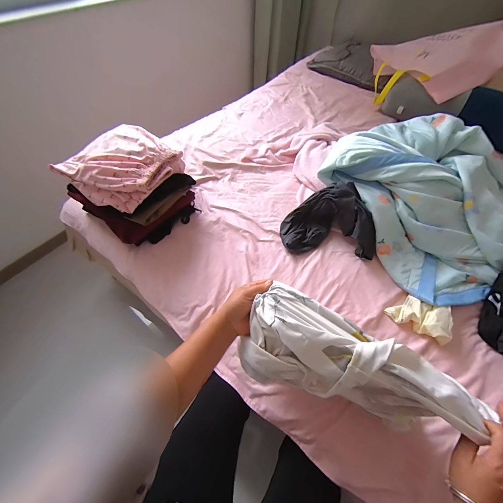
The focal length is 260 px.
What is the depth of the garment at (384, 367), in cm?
41.6
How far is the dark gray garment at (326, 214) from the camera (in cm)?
72.6
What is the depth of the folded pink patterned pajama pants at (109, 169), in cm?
70.3
